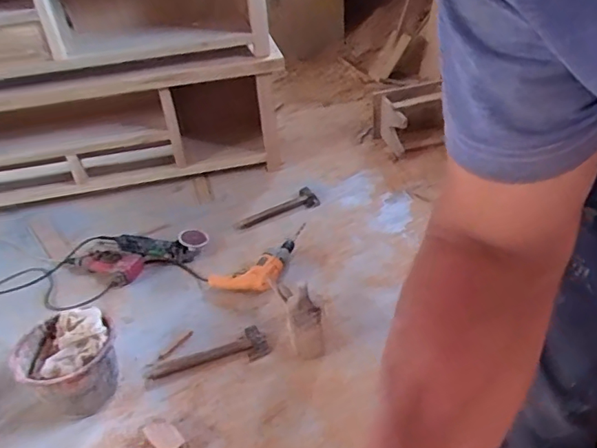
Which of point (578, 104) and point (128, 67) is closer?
point (578, 104)

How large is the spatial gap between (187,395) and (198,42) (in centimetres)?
111.1

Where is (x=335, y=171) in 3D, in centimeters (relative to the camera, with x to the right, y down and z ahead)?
(15.7, -22.2, 214.7)

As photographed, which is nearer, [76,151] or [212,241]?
[212,241]

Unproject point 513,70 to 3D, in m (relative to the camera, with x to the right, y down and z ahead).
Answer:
(0.100, -0.071, 0.235)

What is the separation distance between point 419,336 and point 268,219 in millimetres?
1506

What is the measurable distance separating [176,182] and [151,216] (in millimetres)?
158

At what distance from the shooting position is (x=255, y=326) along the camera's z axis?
4.679 ft

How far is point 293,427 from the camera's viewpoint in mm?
1177

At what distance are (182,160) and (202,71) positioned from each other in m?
0.508

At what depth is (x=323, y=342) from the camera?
1367 millimetres

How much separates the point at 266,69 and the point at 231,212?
57.7cm

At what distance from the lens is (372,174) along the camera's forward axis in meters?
2.093

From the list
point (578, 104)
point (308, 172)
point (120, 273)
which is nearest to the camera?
point (578, 104)

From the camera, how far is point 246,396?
124.6 centimetres

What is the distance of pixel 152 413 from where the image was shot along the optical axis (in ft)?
3.984

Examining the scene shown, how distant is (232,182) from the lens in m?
2.045

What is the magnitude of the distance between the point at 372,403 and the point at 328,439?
0.149m

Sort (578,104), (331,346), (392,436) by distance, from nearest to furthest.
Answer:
(578,104) → (392,436) → (331,346)

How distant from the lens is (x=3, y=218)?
186.4cm

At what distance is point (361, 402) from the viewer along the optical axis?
1.228m

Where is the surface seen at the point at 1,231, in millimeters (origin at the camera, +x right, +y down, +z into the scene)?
(-1083, 26, 1863)

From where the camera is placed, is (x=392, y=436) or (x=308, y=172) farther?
(x=308, y=172)
